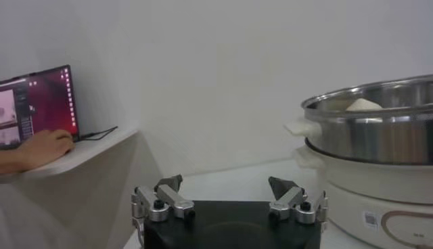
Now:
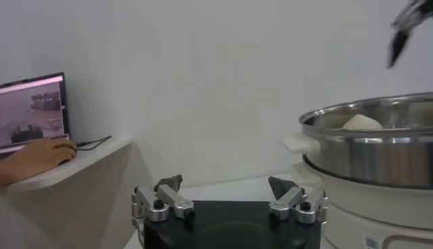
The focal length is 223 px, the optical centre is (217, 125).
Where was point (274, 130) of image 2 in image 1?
[277, 117]
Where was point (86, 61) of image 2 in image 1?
[91, 53]
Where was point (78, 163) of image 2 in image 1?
[85, 153]
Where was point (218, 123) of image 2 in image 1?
[222, 111]
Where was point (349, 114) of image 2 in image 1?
[351, 98]
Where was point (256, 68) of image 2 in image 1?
[259, 55]
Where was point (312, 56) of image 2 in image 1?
[315, 42]
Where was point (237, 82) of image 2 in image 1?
[240, 70]
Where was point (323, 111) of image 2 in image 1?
[325, 97]
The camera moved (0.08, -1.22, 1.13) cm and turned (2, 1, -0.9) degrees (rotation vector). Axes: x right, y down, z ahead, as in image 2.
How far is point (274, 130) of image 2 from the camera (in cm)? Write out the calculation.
Same point in image 1: (277, 117)
Lens distortion: small
Corrected for the turn = (277, 117) rotated by (-2, -1, 0.9) degrees = (273, 126)
Disparity in y = 126 - 130 = -4 px, too small to triangulate
Depth ≈ 70.3 cm
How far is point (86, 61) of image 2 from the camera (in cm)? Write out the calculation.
Same point in image 1: (91, 53)
Lens distortion: small
Corrected for the turn = (91, 53) rotated by (-2, -1, 0.9) degrees = (88, 59)
Disparity in x = 88 - 86 = 2 px, too small to triangulate
Depth ≈ 72.1 cm
